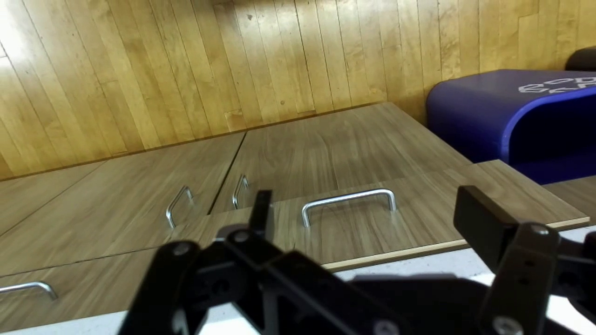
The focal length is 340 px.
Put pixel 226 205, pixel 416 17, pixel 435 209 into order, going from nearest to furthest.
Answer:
pixel 435 209, pixel 226 205, pixel 416 17

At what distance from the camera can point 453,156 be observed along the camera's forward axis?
59.5 centimetres

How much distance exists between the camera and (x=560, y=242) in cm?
11.3

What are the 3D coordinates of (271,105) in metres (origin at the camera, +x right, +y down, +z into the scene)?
(-0.088, -0.191, 1.047)

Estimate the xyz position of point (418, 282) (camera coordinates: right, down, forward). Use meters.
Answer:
(0.033, 0.032, 0.096)

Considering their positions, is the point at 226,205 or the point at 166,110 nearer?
the point at 226,205

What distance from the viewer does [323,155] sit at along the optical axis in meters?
0.74

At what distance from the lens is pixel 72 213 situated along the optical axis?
26.92 inches

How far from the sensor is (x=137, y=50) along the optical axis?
0.99 meters

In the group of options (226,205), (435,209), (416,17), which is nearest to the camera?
(435,209)

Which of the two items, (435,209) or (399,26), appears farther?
(399,26)

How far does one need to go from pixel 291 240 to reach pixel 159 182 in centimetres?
48.0

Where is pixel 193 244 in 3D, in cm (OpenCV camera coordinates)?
(-3.5, 2.5, 11.2)

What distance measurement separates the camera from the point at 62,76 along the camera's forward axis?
3.359 ft

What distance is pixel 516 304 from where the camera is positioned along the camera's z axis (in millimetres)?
76

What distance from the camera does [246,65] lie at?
1002 millimetres

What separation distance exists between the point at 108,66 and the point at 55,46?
0.518 feet

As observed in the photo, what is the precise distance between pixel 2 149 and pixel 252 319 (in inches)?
53.89

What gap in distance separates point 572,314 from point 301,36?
34.28 inches

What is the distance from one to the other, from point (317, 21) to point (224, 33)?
0.27 m

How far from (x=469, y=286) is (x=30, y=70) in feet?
4.26

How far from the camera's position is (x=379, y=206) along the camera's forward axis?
418 mm

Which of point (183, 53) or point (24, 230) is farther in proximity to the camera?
point (183, 53)
